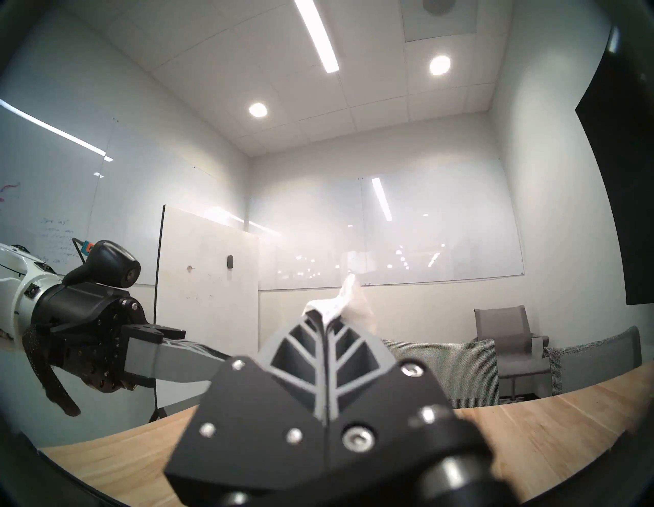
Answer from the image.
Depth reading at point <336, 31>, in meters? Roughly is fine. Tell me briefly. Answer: From the viewpoint of this photo, point <336, 31> is 1.7 m away.
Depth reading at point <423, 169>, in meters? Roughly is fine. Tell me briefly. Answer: From the viewpoint of this photo, point <423, 169> is 2.6 m away.
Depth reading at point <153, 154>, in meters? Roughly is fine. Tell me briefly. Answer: From the viewpoint of this photo, point <153, 154> is 2.0 m away.
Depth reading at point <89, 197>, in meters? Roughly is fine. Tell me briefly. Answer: From the viewpoint of this photo, point <89, 197> is 1.4 m away.
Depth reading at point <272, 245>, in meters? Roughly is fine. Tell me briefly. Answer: From the viewpoint of this photo, point <272, 245> is 3.0 m away.
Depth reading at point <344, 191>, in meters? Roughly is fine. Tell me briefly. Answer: From the viewpoint of this photo, point <344, 191> is 2.8 m away.
